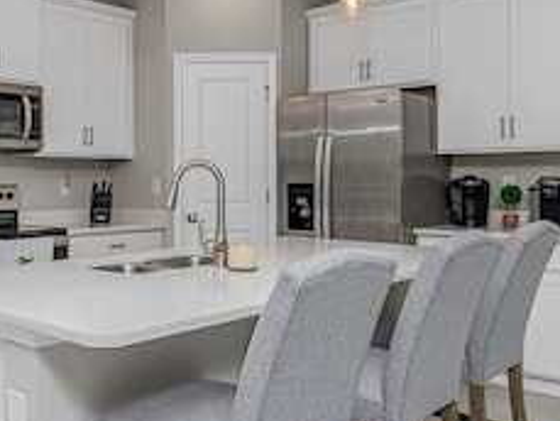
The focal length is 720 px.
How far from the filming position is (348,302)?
169 cm

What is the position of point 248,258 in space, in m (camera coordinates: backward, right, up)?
(-2.42, -0.12, -0.16)

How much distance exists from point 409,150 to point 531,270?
1.85 meters

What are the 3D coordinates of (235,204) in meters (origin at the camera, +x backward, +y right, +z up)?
(-5.06, -0.33, 0.05)

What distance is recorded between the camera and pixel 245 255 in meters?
2.42

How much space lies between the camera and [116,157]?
522 centimetres

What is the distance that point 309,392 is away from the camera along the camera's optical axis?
5.47ft

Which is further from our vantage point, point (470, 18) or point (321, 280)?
point (470, 18)

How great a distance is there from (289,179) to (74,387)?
3.28m

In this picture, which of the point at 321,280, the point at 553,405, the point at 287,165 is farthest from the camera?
the point at 287,165

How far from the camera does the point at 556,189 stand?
449cm

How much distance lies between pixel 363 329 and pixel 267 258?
41.7 inches

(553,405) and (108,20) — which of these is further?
(108,20)

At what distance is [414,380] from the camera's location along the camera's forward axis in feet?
7.08

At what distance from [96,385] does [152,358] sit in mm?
229

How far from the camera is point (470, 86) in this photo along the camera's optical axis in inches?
183

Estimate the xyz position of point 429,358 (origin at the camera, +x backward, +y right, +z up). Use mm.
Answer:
(-2201, 417, -429)

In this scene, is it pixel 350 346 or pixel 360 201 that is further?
pixel 360 201

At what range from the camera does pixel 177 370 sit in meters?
2.15

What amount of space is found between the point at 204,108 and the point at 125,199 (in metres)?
0.92

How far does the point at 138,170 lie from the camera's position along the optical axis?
523 cm

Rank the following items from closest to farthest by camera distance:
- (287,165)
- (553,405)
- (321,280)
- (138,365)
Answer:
(321,280) < (138,365) < (553,405) < (287,165)

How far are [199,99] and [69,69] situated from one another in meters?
0.92
